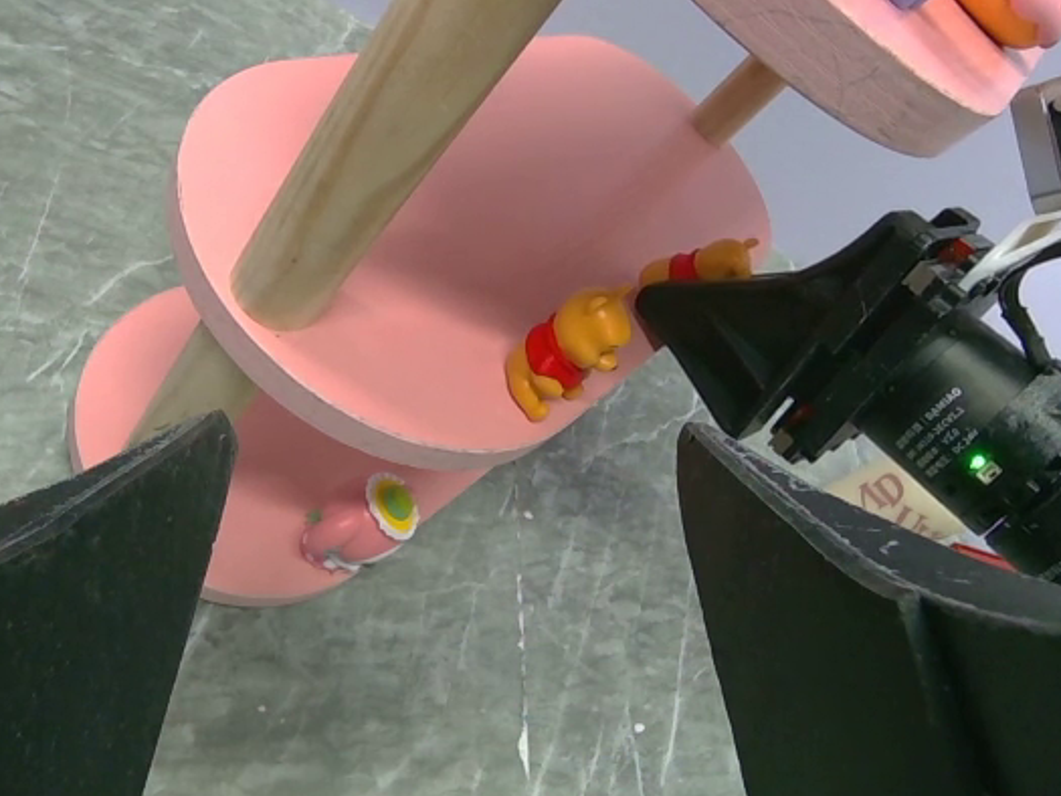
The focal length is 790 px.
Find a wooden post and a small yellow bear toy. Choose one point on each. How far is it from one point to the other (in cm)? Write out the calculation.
Wooden post: at (752, 83), depth ≈ 48.1 cm
Small yellow bear toy: at (591, 326), depth ≈ 25.6 cm
Difference in the image plane ≈ 20.0 cm
Depth difference = 48.1 - 25.6 = 22.5 cm
Total distance = √(difference in the image plane² + depth difference²) = √(20.0² + 22.5²) = 30.1 cm
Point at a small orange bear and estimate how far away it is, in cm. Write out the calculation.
Pixel: (724, 259)
Edges: (648, 265), (751, 257)
Span in the image = √((751 - 648)² + (265 - 257)²) = 103 px
Real span ≈ 4.4 cm
Distance from the camera = focal length × real span / span in the image = 790 × 4.4 / 103 = 33.7 cm
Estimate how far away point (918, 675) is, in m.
0.065
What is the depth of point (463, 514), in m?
0.488
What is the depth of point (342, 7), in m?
0.713
